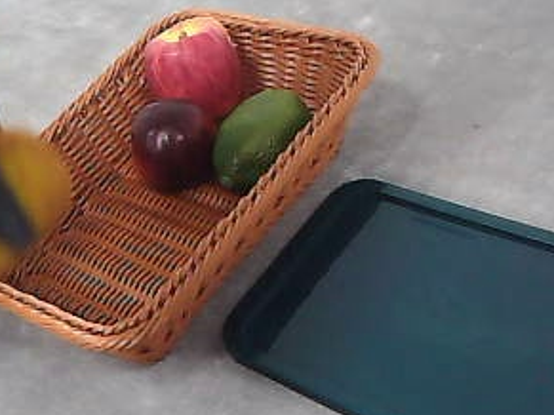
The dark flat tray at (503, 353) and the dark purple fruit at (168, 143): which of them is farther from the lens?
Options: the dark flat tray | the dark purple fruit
the dark purple fruit
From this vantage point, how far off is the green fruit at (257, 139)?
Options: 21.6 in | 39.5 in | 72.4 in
21.6 in
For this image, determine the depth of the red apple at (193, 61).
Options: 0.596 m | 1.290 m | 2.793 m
0.596 m
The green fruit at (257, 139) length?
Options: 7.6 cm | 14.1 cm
7.6 cm
